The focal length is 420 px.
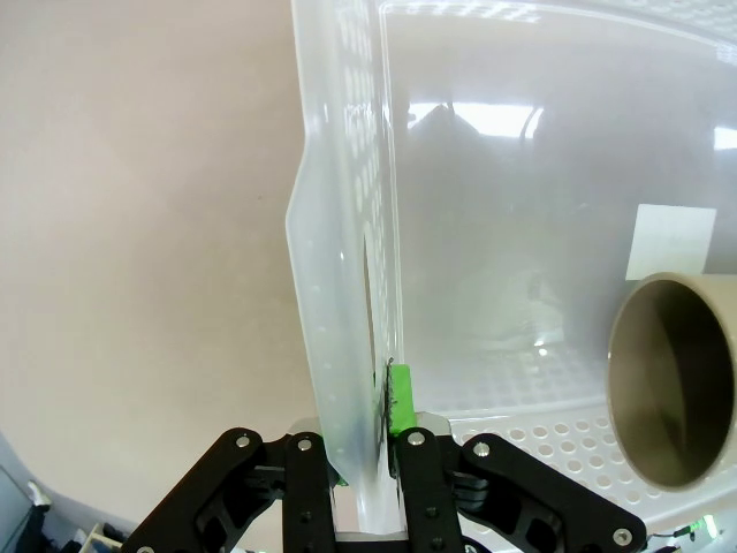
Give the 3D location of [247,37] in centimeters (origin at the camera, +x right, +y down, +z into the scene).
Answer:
(-4.9, -9.8, 14.2)

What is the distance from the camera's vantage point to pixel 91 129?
16.4 cm

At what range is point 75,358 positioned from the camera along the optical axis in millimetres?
235

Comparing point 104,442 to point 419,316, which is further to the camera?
point 104,442

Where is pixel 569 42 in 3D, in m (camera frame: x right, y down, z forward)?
(0.079, -0.094, 0.131)

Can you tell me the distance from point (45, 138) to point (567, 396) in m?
0.317

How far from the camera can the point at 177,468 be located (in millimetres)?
271

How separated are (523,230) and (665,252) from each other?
7.7 cm

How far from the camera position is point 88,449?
11.21 inches

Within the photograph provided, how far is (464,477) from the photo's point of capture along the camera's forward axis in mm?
92

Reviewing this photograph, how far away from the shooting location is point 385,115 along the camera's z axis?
14.9 cm

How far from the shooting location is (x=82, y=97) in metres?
0.157

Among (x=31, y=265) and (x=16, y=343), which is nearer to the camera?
(x=31, y=265)

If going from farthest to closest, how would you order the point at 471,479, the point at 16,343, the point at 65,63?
the point at 16,343, the point at 65,63, the point at 471,479

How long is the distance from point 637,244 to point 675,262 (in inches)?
1.09

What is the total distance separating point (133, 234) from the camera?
0.614 ft

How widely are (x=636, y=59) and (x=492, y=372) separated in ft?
0.528

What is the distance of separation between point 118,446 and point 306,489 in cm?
27.1

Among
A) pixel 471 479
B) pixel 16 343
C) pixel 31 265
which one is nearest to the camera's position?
pixel 471 479

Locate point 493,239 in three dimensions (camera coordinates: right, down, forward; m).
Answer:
(0.052, -0.018, 0.168)

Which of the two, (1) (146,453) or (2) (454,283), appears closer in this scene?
(2) (454,283)

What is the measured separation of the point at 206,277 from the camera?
19.3cm

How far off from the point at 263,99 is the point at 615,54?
146 millimetres
